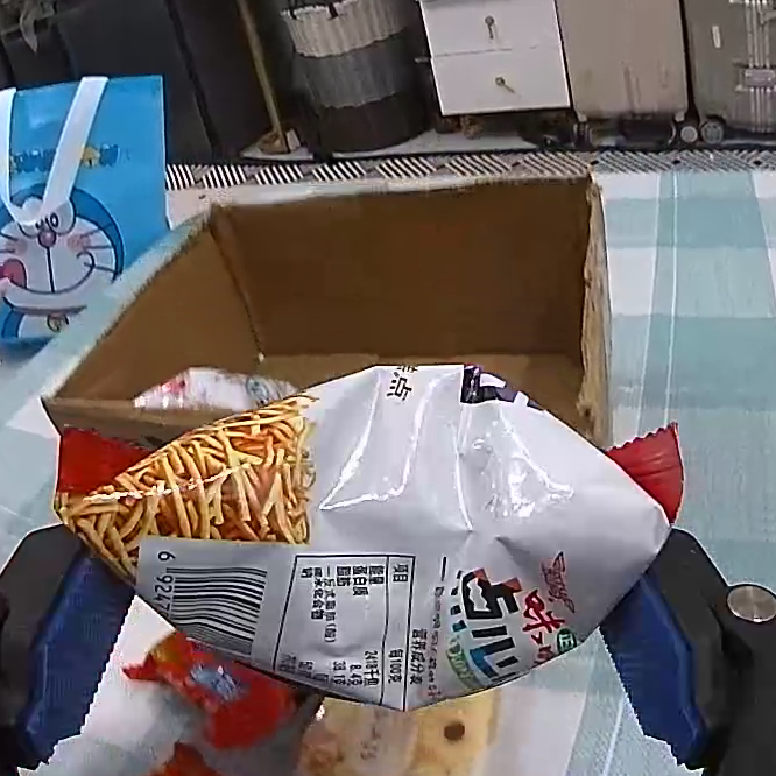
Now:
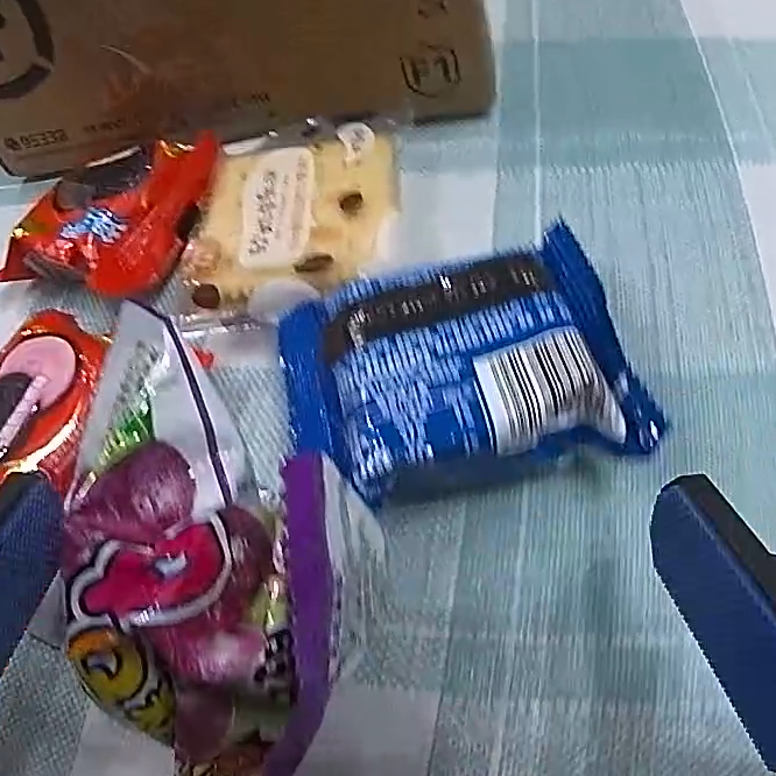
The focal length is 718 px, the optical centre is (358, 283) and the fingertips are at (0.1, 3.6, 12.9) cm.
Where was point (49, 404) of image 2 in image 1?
out of view
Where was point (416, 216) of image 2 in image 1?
[507, 747]
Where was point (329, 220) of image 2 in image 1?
[432, 743]
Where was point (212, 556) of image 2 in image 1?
out of view
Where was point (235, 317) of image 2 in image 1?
out of view
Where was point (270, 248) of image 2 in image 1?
[378, 759]
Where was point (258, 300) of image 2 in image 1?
out of view
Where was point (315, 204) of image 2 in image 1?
[422, 727]
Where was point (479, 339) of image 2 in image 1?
out of view
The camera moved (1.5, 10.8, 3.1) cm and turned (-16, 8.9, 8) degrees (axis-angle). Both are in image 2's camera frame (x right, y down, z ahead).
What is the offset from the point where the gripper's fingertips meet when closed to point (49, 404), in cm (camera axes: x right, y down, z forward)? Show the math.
Match in image 1: out of view, so can't triangulate
Estimated depth ≈ 17.1 cm
Right of the camera ≈ -8.0 cm
Down from the camera ≈ 3.1 cm
From the fingertips = (right, down, depth) − fingertips = (-8.0, 3.1, 17.1) − (0.1, 3.6, 12.9) = (-8.1, -0.5, 4.2) cm
Is that point where the fingertips would close? no
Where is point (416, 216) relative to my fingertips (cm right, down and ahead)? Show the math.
Match in image 1: (507, 747)
Lens distortion: too large to triangulate
Estimated depth ≈ 22.4 cm
Right of the camera = (x − centre x) × depth / focal length = (416 − 358) × 22.4 / 718 = 1.8 cm
Down from the camera = (y − centre y) × depth / focal length = (216 − 283) × 22.4 / 718 = -2.1 cm
From the fingertips = (right, down, depth) − fingertips = (1.8, -2.1, 22.4) − (0.1, 3.6, 12.9) = (1.7, -5.7, 9.5) cm
Is that point where the fingertips would close? no
